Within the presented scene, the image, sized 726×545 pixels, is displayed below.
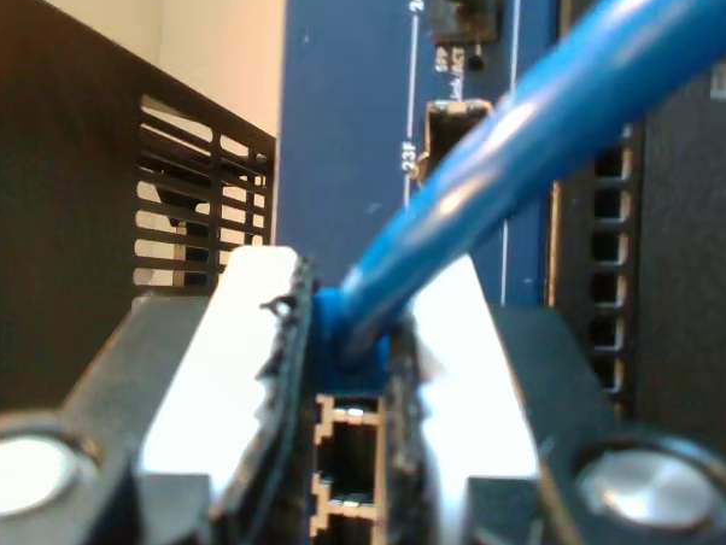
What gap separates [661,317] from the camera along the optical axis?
0.345ft

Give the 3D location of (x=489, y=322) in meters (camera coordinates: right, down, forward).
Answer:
(0.015, 0.006, 0.088)

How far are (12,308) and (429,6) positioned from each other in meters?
0.235

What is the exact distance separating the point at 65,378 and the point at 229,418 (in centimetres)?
28.8

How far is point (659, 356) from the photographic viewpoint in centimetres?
10.5

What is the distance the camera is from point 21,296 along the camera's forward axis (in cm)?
30.0

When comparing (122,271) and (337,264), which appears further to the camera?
(122,271)

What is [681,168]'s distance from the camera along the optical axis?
4.15 inches

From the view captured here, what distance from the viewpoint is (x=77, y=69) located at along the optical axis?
1.074ft

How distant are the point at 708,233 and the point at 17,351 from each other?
0.274 metres

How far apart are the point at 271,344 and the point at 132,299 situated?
31.8cm

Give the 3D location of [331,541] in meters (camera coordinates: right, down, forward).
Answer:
(-0.006, 0.047, 0.130)

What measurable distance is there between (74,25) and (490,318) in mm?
295

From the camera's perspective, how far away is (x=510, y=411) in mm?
72

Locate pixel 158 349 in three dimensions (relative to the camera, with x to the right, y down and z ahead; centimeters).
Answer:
(-2.3, 0.9, 8.3)

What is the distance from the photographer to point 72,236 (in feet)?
1.086

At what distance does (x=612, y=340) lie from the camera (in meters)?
0.109

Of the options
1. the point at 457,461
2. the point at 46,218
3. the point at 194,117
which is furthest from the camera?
the point at 194,117

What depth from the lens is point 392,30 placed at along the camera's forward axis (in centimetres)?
12.8

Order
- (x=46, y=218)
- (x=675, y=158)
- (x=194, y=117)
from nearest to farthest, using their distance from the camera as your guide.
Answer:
1. (x=675, y=158)
2. (x=46, y=218)
3. (x=194, y=117)

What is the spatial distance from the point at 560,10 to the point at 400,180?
0.126 feet

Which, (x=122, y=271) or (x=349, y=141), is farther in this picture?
(x=122, y=271)

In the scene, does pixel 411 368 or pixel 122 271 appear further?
pixel 122 271
